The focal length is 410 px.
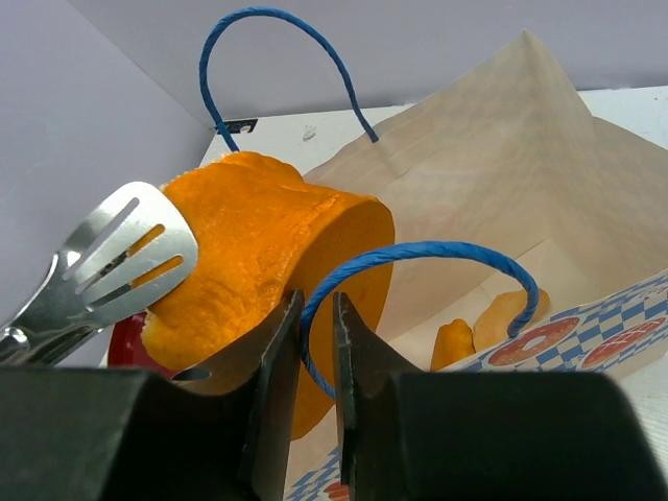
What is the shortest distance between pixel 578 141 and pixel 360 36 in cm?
40.4

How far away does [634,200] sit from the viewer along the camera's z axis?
231 mm

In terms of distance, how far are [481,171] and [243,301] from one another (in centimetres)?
23.8

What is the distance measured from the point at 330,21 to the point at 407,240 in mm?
375

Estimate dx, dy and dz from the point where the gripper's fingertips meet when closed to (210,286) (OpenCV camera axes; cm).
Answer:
(-4.2, -0.5, 0.9)

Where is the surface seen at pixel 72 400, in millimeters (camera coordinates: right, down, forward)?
(-21, 11, 32)

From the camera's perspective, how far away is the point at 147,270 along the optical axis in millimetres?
160

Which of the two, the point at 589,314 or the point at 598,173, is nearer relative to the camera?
the point at 589,314

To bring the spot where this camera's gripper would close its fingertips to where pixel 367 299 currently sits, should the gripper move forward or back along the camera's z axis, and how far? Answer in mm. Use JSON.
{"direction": "forward", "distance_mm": 62}

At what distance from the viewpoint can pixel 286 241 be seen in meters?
0.153

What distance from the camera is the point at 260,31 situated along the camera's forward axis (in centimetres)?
61.2

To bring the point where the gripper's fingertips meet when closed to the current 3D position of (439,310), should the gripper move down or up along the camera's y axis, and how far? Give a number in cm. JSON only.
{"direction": "down", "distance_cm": 4.5}

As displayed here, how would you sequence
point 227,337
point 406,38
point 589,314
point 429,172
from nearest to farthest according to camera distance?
point 227,337, point 589,314, point 429,172, point 406,38

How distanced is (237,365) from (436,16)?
533 millimetres

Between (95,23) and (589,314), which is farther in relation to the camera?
(95,23)

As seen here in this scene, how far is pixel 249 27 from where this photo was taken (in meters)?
0.613

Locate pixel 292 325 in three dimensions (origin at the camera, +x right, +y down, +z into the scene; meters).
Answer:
(-0.011, 0.019, 0.114)

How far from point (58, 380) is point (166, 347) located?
0.148 m

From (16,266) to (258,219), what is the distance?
69.5 centimetres

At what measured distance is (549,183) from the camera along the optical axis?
348 mm

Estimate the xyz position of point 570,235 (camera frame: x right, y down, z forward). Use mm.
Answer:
(231, -21, 397)

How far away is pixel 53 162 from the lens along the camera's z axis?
26.97 inches

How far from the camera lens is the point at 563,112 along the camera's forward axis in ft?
0.825

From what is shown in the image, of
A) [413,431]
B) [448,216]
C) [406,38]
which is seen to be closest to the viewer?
[413,431]

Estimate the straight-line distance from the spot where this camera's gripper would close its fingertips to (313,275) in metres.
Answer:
0.015

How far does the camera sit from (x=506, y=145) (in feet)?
1.003

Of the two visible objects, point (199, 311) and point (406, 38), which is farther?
point (406, 38)
